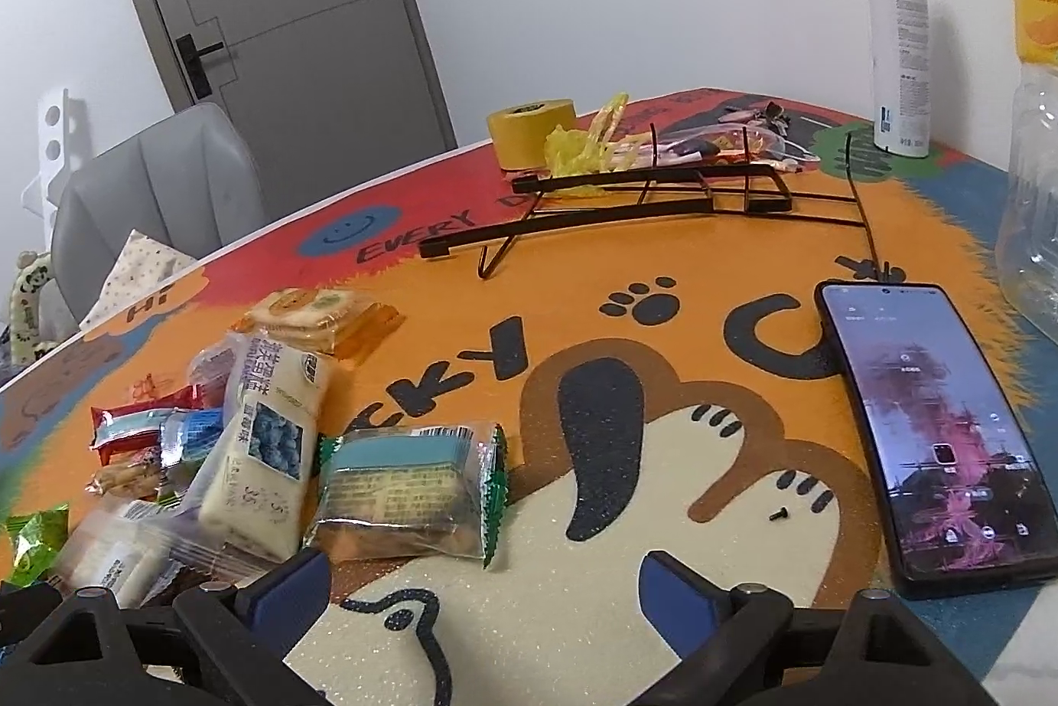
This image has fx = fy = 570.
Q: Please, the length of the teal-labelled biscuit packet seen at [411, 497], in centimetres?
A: ~6.9 cm.
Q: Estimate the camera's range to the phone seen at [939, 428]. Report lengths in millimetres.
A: ~158 mm.
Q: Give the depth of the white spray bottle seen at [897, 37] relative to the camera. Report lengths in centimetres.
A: ~29.9 cm.
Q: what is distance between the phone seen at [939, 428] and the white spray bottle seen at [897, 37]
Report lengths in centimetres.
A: ~39.7 cm.
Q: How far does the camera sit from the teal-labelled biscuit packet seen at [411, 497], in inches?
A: ~7.4 in.
